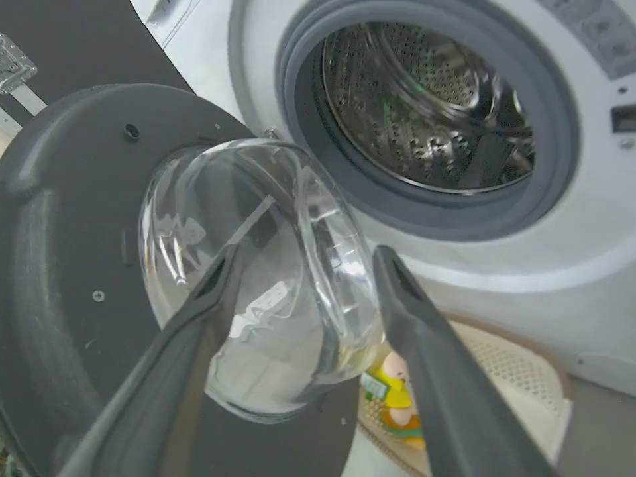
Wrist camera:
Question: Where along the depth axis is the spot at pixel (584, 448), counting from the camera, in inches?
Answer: 18.8 in.

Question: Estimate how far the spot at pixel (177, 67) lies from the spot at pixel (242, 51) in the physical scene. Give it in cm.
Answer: 14.9 cm.

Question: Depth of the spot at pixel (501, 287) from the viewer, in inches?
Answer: 16.7 in.

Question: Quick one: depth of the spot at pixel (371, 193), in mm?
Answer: 526 mm.

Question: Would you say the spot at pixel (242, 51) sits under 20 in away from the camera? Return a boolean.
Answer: True

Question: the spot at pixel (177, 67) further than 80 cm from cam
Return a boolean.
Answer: False

